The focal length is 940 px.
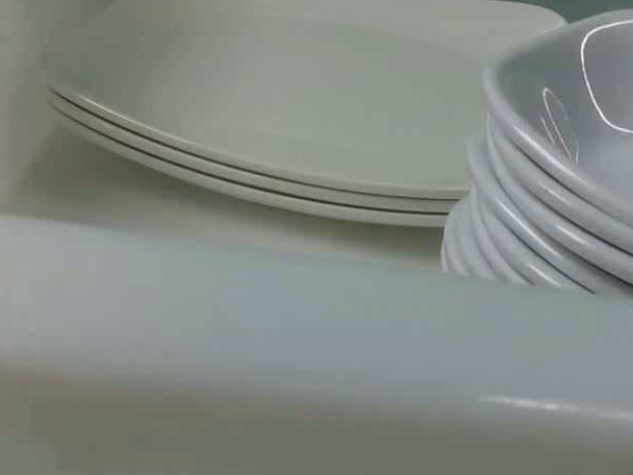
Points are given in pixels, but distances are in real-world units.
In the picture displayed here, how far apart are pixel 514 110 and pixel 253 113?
0.790 feet

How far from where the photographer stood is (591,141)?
0.811 feet

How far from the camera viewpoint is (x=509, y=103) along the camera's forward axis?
23.4 cm

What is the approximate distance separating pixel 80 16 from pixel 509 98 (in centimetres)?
31.0

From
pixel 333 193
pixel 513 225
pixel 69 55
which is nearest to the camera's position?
pixel 513 225

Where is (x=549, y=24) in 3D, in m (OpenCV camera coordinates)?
(0.128, -0.117, 0.521)

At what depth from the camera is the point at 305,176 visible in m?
0.375

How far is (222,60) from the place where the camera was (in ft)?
1.604

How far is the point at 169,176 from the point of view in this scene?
1.356 ft

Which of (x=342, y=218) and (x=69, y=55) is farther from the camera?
(x=69, y=55)

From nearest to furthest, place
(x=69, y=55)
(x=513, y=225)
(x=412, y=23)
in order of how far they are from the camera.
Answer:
(x=513, y=225), (x=69, y=55), (x=412, y=23)

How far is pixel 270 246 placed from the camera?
1.288 feet

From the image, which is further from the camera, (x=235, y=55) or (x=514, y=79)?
(x=235, y=55)

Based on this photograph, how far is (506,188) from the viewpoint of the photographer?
22.9 centimetres

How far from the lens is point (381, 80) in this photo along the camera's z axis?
19.56 inches

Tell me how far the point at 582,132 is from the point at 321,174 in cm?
14.5

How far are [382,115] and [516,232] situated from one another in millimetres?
251

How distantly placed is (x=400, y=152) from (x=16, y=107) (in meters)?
0.172

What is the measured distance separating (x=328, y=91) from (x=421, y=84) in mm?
51

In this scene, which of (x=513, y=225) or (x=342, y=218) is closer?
(x=513, y=225)

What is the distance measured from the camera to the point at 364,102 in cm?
47.8

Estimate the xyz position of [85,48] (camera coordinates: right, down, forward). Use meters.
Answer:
(-0.108, -0.089, 0.450)

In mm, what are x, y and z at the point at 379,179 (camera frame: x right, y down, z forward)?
(26, -23, 381)
